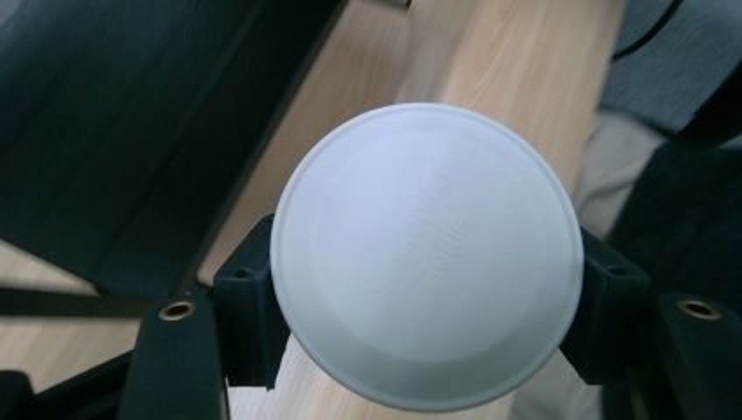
Q1. Do you know how wide the lid is in centimetres? Round it. Number only.
A1. 7

Q2. Tell me the distance from the camera to the lid. [centimetres] Round it. Number only.
A2. 8

